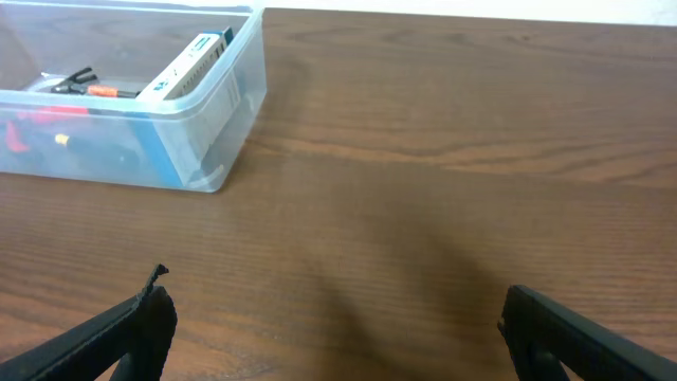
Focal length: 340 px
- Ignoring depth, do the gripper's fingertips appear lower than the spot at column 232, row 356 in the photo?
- No.
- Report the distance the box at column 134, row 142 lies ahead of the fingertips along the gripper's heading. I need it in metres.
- The box at column 134, row 142 is 0.171 metres ahead.
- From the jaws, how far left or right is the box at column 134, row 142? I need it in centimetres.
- Looks like 14.9 centimetres to the left.
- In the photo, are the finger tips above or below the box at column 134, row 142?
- In the photo, the finger tips are below the box at column 134, row 142.
